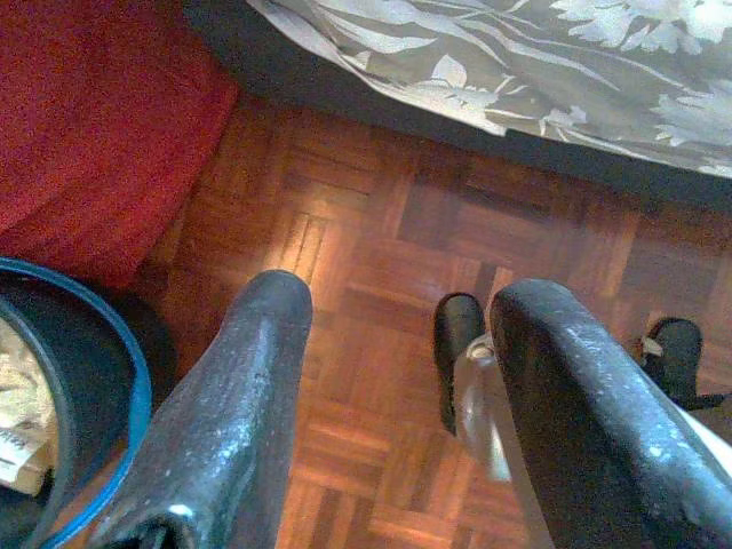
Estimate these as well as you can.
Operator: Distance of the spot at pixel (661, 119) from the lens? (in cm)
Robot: 35.5
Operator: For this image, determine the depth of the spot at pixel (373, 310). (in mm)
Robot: 647
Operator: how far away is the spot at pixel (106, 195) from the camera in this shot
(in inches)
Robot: 18.5
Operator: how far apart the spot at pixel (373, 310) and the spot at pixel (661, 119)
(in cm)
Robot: 40.4
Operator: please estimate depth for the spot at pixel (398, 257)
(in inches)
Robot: 25.4
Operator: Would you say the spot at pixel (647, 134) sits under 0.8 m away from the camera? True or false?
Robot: true
